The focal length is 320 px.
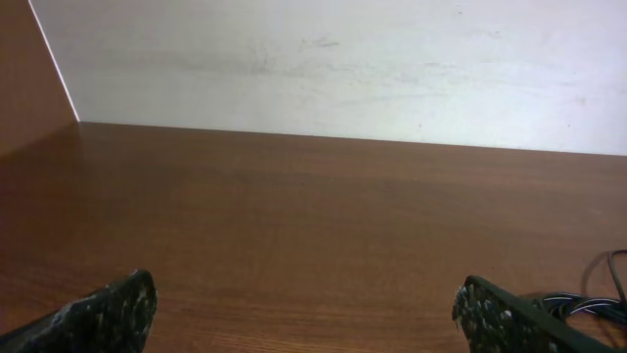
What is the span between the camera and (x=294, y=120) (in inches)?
24.39

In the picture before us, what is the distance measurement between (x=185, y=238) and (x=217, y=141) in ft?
0.894

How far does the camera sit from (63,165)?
50.1cm

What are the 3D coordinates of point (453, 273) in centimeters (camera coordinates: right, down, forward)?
(14.4, 10.0, 33.0)

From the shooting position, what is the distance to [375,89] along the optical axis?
57.6cm

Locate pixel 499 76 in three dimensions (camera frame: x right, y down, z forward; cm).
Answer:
(31.8, -17.2, 54.3)

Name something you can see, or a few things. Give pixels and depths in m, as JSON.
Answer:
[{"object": "table", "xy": [295, 197], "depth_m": 0.443}]

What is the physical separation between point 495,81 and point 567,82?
4.68 inches

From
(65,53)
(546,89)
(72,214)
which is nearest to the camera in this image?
(72,214)

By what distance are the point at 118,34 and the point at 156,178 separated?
305 millimetres

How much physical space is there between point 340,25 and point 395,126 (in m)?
0.205

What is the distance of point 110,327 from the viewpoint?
0.241ft

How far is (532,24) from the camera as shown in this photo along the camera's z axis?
499 mm

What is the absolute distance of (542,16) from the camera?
493mm

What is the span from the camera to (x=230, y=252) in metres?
0.346

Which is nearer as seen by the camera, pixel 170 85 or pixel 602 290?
pixel 602 290

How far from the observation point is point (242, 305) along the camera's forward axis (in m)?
0.288

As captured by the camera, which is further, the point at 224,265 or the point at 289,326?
the point at 224,265
